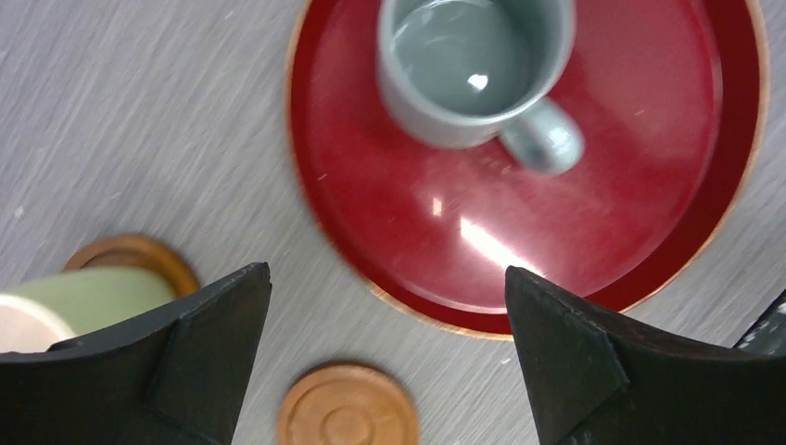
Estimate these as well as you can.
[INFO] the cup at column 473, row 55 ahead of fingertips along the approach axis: 0.178 metres
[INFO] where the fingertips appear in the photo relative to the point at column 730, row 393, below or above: above
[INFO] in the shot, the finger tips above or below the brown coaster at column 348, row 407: above
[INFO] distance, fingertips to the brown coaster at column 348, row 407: 0.197 metres
